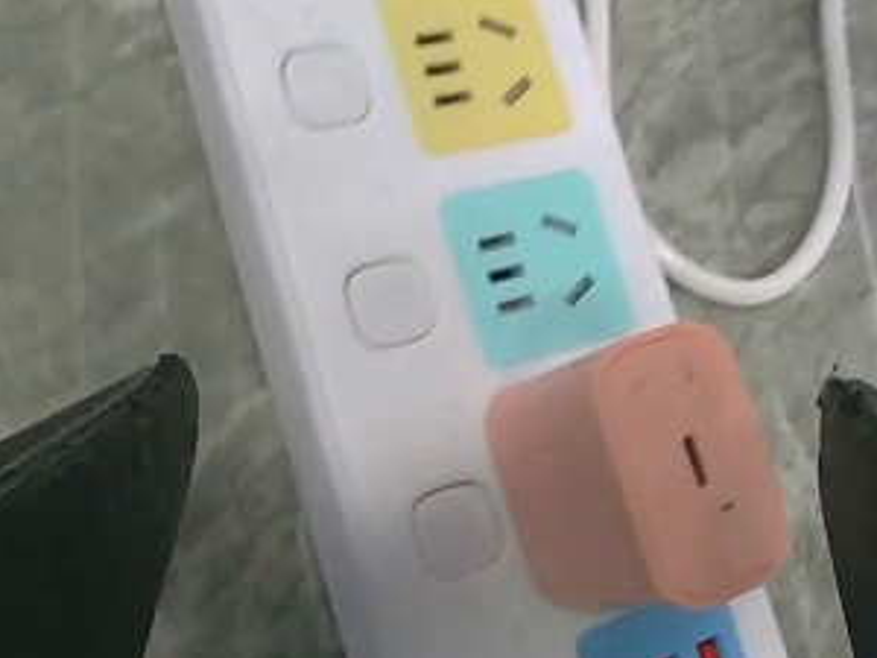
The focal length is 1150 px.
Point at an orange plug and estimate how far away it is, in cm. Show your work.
Pixel: (632, 460)
Opposite edges: (599, 355), (682, 604)
Apparent size = √((682 - 599)² + (604 - 355)²) = 262 px
Physical size ≈ 3.9 cm
Distance = focal length × physical size / apparent size = 1150 × 3.9 / 262 = 17.1 cm
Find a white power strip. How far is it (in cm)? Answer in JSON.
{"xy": [431, 212], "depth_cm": 21.4}
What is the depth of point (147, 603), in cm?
13.4
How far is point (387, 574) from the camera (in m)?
0.194
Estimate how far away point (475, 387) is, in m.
0.209
